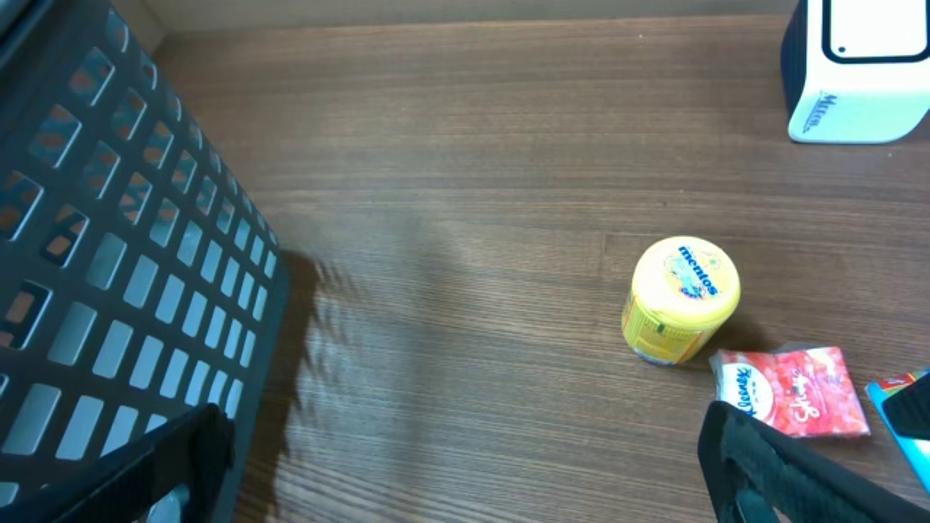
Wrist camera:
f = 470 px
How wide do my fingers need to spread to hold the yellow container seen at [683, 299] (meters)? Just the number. 0.055
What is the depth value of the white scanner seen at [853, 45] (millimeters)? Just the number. 354
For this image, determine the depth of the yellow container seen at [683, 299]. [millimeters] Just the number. 257
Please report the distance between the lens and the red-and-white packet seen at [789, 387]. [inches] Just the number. 11.1
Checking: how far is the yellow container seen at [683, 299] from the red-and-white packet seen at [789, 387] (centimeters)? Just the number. 9.8
